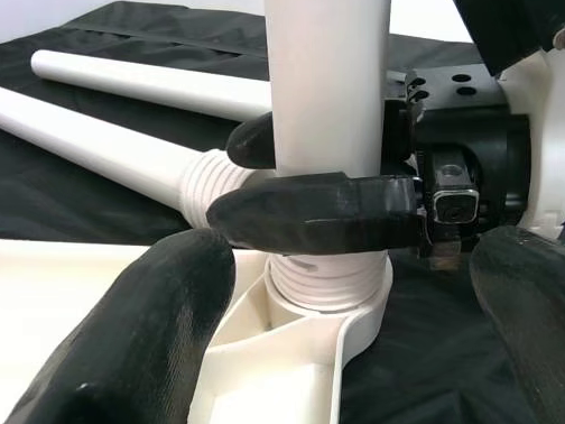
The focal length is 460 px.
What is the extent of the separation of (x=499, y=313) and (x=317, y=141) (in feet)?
0.232

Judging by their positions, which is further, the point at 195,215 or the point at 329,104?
the point at 195,215

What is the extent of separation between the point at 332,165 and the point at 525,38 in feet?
0.194

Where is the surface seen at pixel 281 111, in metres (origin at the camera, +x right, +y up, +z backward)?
(0.000, 0.030, -0.139)

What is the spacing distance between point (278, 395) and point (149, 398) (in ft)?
0.397

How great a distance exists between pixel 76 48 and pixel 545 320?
2.014ft

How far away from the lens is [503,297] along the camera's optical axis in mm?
84

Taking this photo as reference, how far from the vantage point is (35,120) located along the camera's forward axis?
13.35 inches

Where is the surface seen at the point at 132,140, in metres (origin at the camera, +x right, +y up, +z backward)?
(-0.091, 0.043, -0.286)

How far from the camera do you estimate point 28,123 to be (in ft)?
1.121

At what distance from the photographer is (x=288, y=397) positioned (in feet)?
0.561

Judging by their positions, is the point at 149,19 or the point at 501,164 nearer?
the point at 501,164

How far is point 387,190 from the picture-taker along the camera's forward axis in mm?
127

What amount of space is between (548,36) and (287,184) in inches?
2.94

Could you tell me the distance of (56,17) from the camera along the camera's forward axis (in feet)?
2.143

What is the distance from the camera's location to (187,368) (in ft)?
0.242

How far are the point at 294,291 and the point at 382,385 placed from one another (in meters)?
0.057

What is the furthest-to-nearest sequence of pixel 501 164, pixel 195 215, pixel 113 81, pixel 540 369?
pixel 113 81
pixel 195 215
pixel 501 164
pixel 540 369

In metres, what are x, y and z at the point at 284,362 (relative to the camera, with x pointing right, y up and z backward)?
(0.000, -0.059, -0.177)

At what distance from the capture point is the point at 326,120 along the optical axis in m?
0.132

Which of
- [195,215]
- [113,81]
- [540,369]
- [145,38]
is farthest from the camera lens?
[145,38]

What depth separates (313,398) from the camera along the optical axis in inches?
6.65
